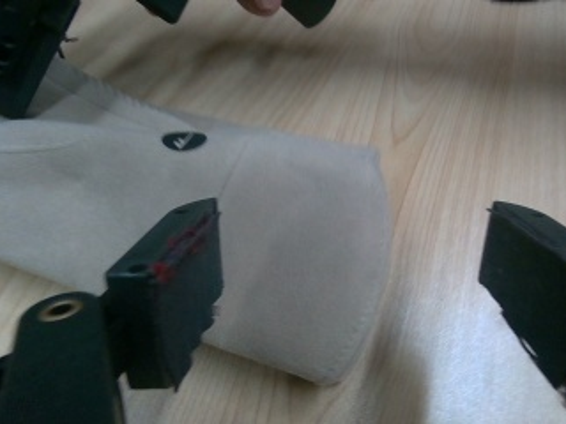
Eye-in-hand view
From the viewpoint of this photo, the spot at pixel (29, 52) is 5.3 inches away.
From where the picture was taken, the cuff at (296, 265) is about 5.0 inches away.
Looking at the spot at pixel (36, 228) and the spot at pixel (540, 281), the camera sits closer to the spot at pixel (540, 281).
